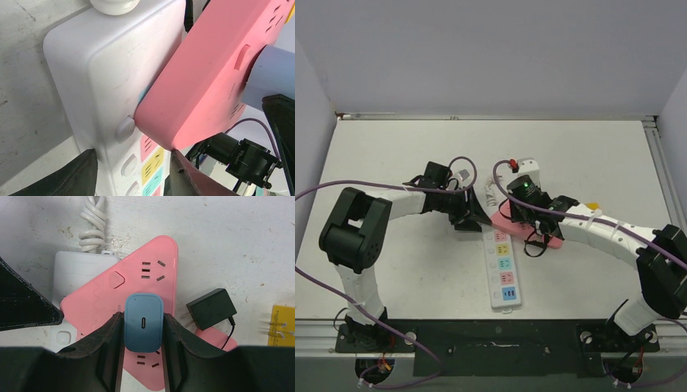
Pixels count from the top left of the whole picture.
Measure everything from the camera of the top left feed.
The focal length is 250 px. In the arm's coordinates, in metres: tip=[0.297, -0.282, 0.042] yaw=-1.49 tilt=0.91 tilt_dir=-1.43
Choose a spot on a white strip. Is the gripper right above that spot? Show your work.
White strip: at (93, 71)
Going straight down, the gripper lands at: (121, 146)
Error right in the image ≈ -0.012 m
Error up in the image ≈ 0.063 m
Image right, in the arm's axes = (cos(yaw), sin(yaw)) = (cos(-1.49), sin(-1.49)) = (0.081, -0.997)
Image up, in the arm's axes = (-sin(yaw), cos(yaw)) = (0.997, 0.081)
Move = error right · image right + error up · image up = -0.012 · (0.081, -0.997) + 0.063 · (0.997, 0.081) = (0.062, 0.017) m
Target = tip + move = (0.297, -0.282) + (0.062, 0.017) = (0.359, -0.265) m
Distance to move = √(0.062² + 0.017²) = 0.064 m
Lined up (within 0.02 m)? 0.064 ≥ 0.02, so no
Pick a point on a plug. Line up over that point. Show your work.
Plug: at (292, 77)
Going straight down, the gripper lands at: (121, 146)
Error right in the image ≈ 0.087 m
Error up in the image ≈ 0.031 m
Image right, in the arm's axes = (cos(yaw), sin(yaw)) = (cos(-1.49), sin(-1.49)) = (0.081, -0.997)
Image up, in the arm's axes = (-sin(yaw), cos(yaw)) = (0.997, 0.081)
Move = error right · image right + error up · image up = 0.087 · (0.081, -0.997) + 0.031 · (0.997, 0.081) = (0.038, -0.084) m
Target = tip + move = (0.297, -0.282) + (0.038, -0.084) = (0.335, -0.366) m
Distance to move = √(0.038² + (-0.084)²) = 0.092 m
Lined up before the move (within 0.02 m)? 0.092 ≥ 0.02, so no
